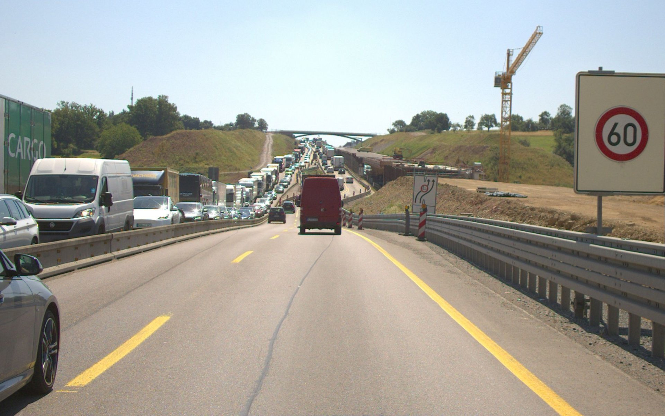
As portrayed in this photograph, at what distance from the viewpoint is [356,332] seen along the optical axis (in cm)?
1330

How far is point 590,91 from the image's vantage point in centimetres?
1566

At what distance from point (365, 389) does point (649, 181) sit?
758 centimetres

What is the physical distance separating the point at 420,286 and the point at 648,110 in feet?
20.0

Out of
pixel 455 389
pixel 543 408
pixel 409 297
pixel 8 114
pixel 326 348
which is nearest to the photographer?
pixel 543 408

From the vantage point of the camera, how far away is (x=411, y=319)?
14941 millimetres

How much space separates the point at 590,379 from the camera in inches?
402

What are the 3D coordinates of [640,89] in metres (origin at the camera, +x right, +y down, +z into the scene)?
(4.11, -1.49, 15.70)

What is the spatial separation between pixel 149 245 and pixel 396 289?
12458 mm

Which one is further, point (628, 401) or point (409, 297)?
point (409, 297)

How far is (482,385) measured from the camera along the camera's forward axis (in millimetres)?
9895

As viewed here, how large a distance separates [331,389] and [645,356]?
4186 millimetres

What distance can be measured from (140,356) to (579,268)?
686 centimetres

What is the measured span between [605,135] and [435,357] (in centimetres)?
554

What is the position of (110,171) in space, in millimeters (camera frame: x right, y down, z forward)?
(-5629, -815, 30421)

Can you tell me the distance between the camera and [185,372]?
10250 mm

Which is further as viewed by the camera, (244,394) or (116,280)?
(116,280)

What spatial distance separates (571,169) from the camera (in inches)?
610

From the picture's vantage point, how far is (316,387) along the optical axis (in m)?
9.48

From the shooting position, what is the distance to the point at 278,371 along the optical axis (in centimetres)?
1026

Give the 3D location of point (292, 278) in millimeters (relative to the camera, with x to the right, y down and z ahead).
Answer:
(-683, 1354, 21533)

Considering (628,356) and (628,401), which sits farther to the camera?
(628,356)

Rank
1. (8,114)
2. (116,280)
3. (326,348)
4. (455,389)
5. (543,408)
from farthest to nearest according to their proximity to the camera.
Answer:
(8,114) → (116,280) → (326,348) → (455,389) → (543,408)
